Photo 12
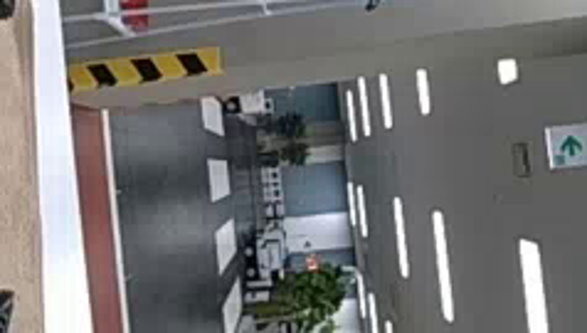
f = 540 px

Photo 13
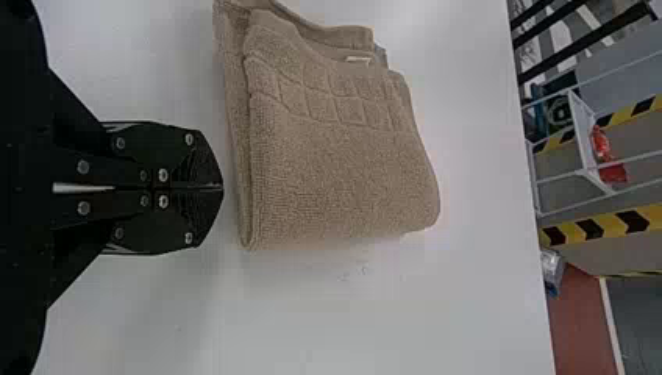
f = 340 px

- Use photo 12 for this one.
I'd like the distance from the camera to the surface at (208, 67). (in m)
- 2.12 metres.
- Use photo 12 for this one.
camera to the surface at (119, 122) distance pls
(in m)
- 3.37 metres.
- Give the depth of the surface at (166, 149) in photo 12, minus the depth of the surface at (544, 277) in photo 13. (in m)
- 2.75 metres.
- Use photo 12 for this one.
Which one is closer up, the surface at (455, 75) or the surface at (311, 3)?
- The surface at (311, 3).
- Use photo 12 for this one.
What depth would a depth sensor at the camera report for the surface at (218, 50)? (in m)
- 2.11 metres.
